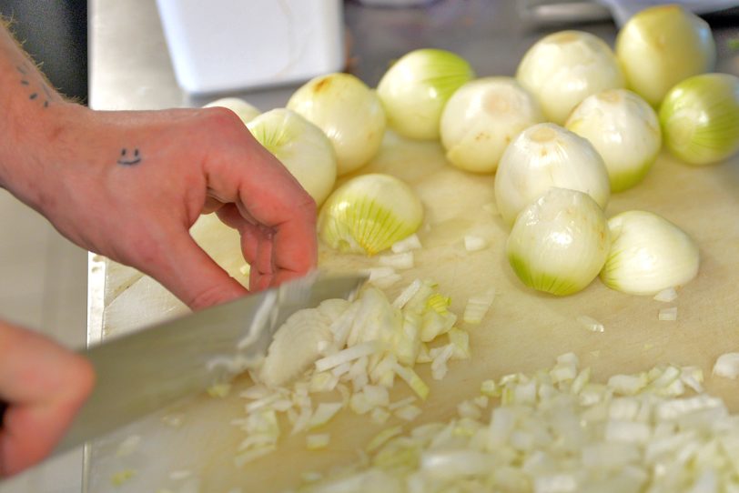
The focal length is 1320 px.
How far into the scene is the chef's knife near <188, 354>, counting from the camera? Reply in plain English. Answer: 75.0 cm.
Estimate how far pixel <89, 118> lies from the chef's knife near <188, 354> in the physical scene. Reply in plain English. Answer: The distance is about 16.5 cm.
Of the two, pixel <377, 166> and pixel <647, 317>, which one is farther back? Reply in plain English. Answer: Pixel <377, 166>, it's more distant.
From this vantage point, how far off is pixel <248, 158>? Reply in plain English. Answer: Close to 79.3 cm.
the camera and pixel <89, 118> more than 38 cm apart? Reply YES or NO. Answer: YES
